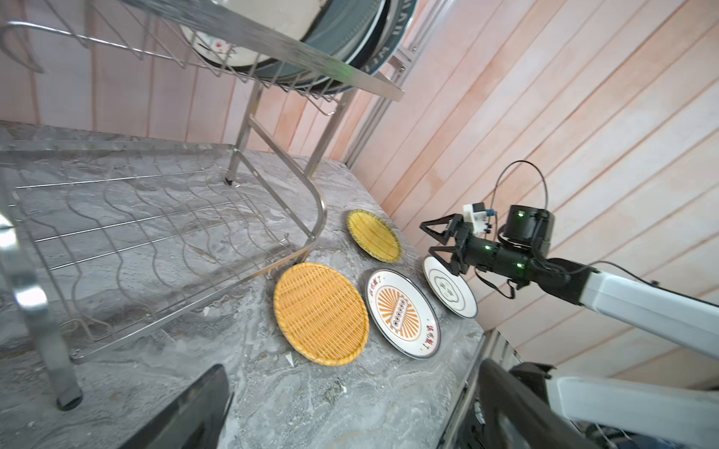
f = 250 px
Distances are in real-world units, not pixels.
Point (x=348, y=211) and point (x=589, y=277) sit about 0.524 metres from each other.
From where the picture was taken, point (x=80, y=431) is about 0.223 metres away.
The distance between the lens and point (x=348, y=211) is 0.733 metres.
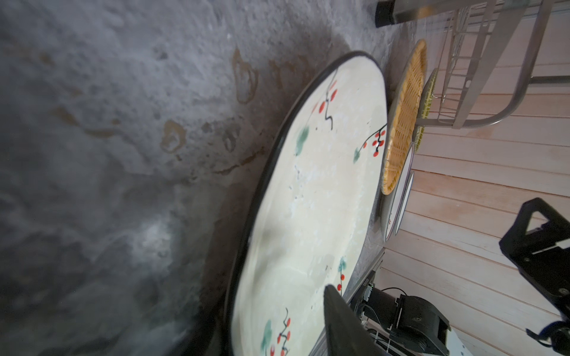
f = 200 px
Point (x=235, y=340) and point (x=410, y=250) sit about 0.804 metres from each other.
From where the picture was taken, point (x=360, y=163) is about 0.180 metres away.
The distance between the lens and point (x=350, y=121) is 0.135 metres.
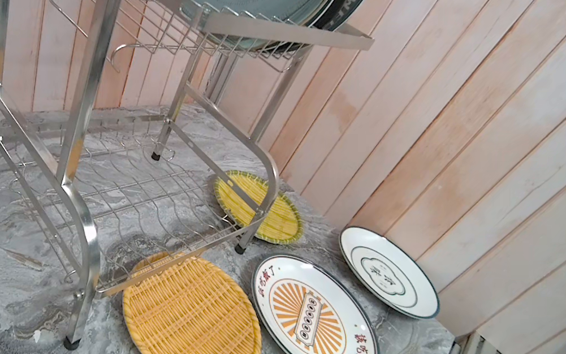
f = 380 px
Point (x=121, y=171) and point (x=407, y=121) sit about 0.553 metres from each other.
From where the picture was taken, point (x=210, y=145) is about 0.828 metres away.
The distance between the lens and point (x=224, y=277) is 0.515 metres.
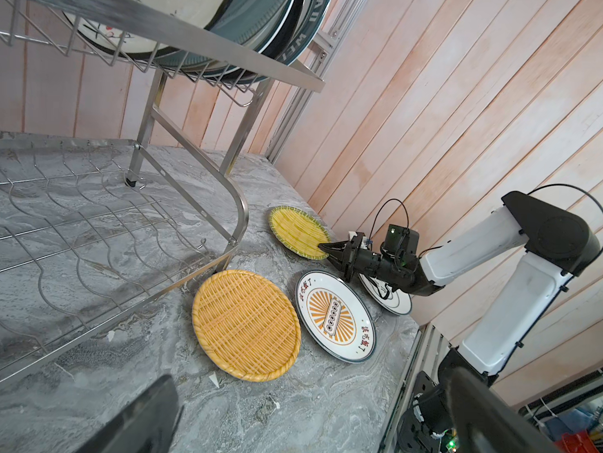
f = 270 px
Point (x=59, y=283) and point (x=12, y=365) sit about 0.094 metres from each other.
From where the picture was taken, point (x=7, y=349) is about 0.277 metres away.
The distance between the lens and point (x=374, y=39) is 0.779 metres.
